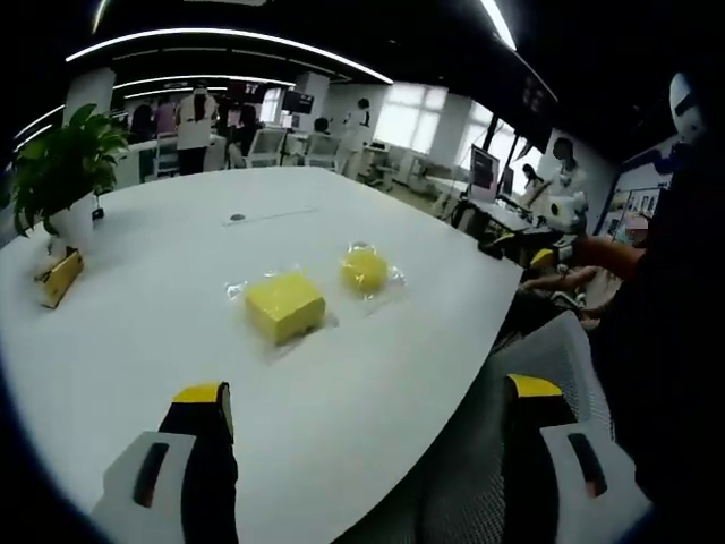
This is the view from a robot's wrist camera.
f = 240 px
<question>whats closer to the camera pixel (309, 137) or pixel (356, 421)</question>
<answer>Pixel (356, 421)</answer>
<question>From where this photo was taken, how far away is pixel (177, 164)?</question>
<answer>6.2 feet</answer>
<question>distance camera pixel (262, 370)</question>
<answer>0.8 feet</answer>
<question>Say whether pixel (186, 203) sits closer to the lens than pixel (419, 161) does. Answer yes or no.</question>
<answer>Yes</answer>
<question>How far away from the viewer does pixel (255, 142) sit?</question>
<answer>7.0 feet</answer>
